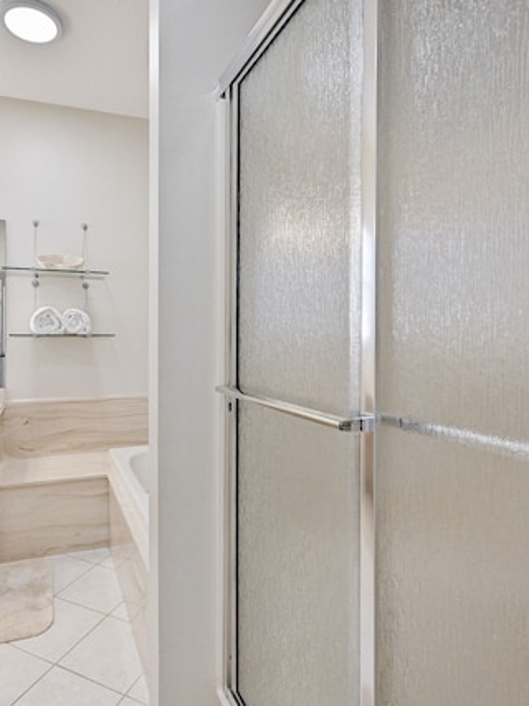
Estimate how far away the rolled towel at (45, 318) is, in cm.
305.3
